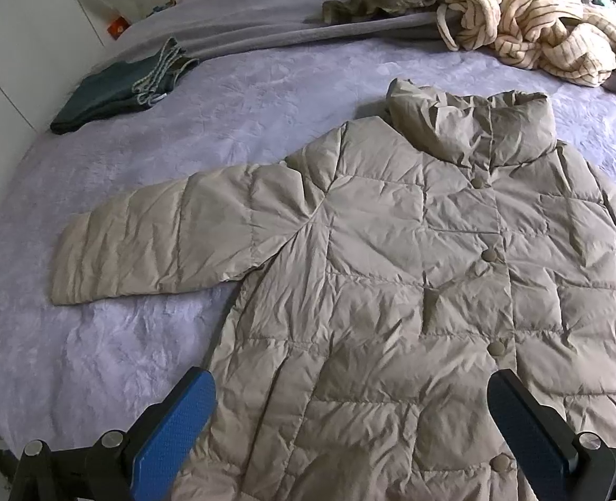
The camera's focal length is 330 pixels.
measured depth of the surface at (592, 418) - 17.0 cm
the surface at (592, 418) / the surface at (443, 12) distance - 62.4 cm
depth to the surface at (305, 364) - 26.4 cm
distance between the surface at (74, 179) and the surface at (93, 439) - 46.3 cm
closest between the surface at (450, 138) and the surface at (354, 84) - the surface at (450, 138)
the surface at (443, 12) depth (from camera) - 42.7 cm
